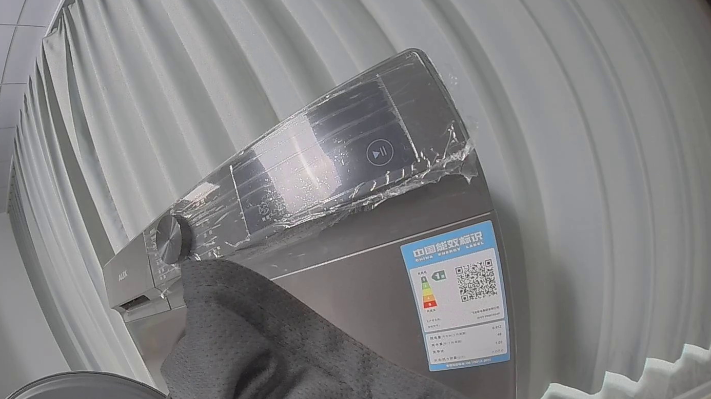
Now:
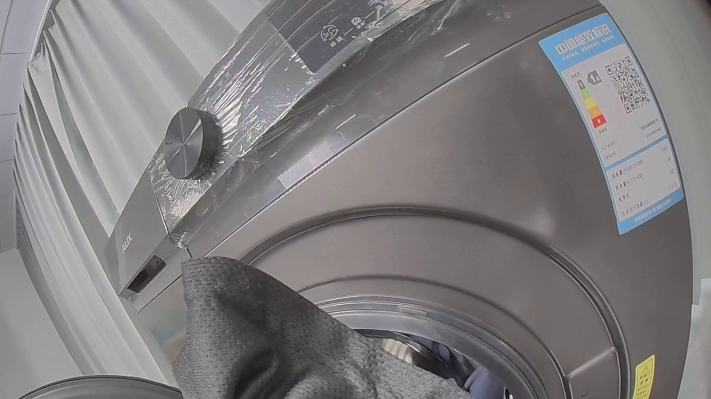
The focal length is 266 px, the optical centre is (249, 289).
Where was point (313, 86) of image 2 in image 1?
[249, 243]
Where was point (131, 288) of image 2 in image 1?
[122, 306]
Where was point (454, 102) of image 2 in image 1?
[329, 274]
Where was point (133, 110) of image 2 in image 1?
[140, 113]
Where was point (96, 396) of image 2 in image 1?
[91, 388]
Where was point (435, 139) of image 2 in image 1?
[314, 291]
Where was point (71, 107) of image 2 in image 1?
[81, 93]
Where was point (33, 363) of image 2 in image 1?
[13, 330]
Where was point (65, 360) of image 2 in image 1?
[45, 330]
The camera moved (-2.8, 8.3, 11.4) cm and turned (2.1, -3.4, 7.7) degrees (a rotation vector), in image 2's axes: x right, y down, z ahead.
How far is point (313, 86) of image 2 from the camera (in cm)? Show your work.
In image 1: (249, 243)
Lens distortion: too large to triangulate
Depth by eye ≈ 12.9 cm
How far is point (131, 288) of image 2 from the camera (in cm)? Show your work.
In image 1: (122, 306)
Lens distortion: too large to triangulate
Depth by eye ≈ 37.4 cm
